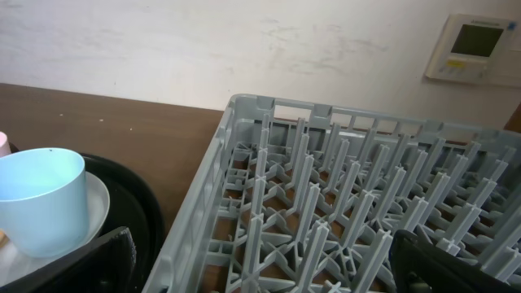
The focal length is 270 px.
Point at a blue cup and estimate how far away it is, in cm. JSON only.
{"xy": [44, 212], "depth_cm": 21.0}
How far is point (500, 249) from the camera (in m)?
0.279
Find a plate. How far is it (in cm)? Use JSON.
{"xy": [19, 264], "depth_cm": 24.2}
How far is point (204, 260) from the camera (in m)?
0.262
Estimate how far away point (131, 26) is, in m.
0.541
